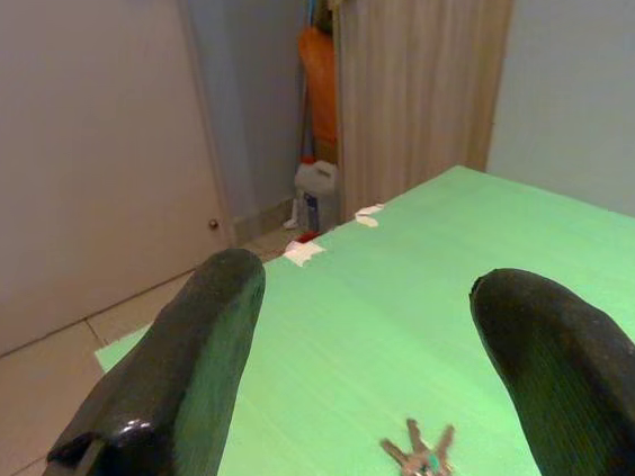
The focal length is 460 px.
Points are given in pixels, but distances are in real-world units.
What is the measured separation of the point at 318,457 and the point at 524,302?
286 mm

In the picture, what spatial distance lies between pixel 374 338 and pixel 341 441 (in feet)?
0.361

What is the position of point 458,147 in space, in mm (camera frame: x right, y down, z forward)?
(270, -172, 871)

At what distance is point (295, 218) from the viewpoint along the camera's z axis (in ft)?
4.542

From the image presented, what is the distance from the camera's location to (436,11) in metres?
0.826

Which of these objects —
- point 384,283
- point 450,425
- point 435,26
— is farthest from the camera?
point 435,26

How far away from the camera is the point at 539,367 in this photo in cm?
7.5

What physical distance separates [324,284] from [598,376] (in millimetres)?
437

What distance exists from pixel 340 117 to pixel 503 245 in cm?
64.2

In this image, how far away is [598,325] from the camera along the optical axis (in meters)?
0.068

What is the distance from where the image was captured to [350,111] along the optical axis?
1049mm

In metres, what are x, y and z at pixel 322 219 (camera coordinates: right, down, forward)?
(0.013, -0.048, 1.264)

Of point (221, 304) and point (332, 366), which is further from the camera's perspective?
point (332, 366)

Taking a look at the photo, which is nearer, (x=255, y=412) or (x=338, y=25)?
(x=255, y=412)

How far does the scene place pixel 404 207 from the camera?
629 mm

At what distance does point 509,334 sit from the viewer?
0.086 m

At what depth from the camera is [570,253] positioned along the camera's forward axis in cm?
50.9

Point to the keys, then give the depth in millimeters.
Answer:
[421, 459], 311 millimeters
